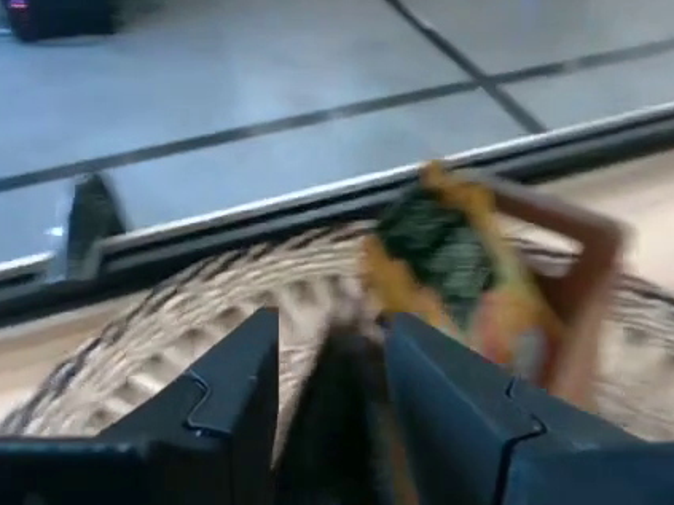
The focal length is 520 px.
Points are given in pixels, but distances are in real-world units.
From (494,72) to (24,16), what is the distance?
1991 millimetres

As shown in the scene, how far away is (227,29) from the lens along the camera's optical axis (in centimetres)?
230.2

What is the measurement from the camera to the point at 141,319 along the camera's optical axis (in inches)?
9.24

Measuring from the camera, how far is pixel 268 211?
0.899 ft

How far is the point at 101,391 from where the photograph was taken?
21.1cm

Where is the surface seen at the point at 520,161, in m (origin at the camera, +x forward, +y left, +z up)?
(0.310, -0.106, 0.053)

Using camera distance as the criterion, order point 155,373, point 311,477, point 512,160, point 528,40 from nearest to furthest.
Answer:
point 311,477
point 155,373
point 512,160
point 528,40

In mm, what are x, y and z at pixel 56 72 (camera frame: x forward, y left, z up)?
(2030, 1162, 746)

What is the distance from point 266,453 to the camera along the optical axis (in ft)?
0.29

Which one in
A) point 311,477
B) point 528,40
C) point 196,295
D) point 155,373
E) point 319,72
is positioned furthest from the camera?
point 528,40

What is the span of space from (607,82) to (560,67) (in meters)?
0.18

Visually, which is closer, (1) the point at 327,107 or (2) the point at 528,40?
(1) the point at 327,107

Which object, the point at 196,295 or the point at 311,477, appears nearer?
the point at 311,477

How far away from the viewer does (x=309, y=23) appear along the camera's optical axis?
2347 millimetres

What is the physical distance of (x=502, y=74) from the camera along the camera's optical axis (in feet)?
6.79

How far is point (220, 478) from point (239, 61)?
225.4cm

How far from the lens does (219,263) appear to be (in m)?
0.26

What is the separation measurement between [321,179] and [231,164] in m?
0.30

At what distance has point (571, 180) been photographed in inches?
12.74

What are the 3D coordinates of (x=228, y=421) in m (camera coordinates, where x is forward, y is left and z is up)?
(0.060, 0.013, -0.020)

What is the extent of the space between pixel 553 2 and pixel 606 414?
2768mm

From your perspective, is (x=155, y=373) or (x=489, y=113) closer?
(x=155, y=373)

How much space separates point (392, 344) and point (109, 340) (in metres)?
0.17
